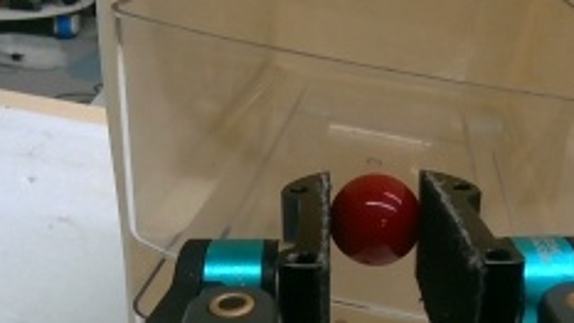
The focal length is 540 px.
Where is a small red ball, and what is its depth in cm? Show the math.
Location: (375, 203)
Opposite edges: (375, 176), (375, 265)
Apparent size = 265 - 176 = 89 px
True size: about 2.0 cm
Depth = focal length * true size / apparent size = 540 * 2.0 / 89 = 12.1 cm
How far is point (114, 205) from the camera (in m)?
0.331
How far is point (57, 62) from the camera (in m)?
2.404
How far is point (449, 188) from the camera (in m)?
0.105
